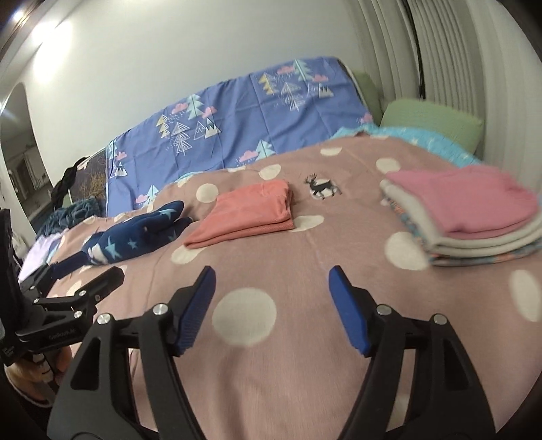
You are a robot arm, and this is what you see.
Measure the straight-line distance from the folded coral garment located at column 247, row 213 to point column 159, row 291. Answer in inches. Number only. 8.2
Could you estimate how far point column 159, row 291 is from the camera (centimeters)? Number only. 26.2
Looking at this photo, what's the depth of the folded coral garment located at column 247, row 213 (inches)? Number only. 15.1
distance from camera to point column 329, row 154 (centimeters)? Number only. 58.9
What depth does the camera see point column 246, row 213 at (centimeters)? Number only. 38.6
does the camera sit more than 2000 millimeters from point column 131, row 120 Nope.
